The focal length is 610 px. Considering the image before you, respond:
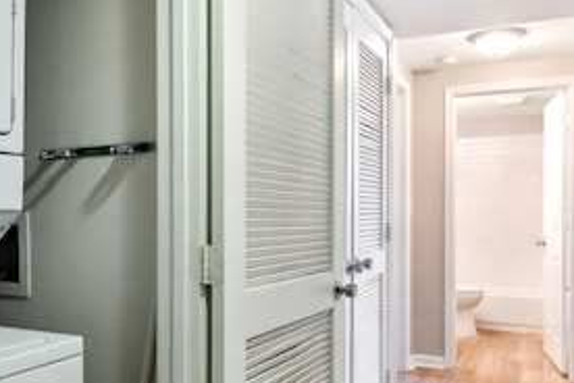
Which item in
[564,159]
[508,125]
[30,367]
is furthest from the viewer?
[508,125]

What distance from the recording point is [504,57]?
14.6ft

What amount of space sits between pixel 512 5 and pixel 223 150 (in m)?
2.00

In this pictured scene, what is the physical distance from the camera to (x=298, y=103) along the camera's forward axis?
1876 millimetres

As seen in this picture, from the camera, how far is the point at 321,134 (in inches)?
80.5

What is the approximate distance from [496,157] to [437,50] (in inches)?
105

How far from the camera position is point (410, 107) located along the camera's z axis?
189 inches

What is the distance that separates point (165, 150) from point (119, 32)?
1.34 ft

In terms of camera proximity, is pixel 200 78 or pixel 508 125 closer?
pixel 200 78

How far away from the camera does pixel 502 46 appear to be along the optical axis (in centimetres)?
399

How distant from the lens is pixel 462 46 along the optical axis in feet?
13.5

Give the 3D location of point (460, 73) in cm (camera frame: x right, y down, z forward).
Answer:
(126, -85, 469)

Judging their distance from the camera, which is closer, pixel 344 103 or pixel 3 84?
pixel 3 84

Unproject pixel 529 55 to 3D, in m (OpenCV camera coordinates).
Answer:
(1.63, -0.91, 4.38)

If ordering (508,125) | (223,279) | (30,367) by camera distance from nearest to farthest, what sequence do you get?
(30,367)
(223,279)
(508,125)

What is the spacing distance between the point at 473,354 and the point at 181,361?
426 centimetres

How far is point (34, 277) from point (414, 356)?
360cm

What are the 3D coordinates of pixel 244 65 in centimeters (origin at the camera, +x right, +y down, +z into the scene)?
(-11, -30, 153)

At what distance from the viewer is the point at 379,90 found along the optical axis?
3.16 m

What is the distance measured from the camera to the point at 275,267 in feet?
5.54

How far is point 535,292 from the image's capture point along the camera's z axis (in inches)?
247

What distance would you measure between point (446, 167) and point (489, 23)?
168 cm

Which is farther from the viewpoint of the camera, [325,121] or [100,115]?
[325,121]
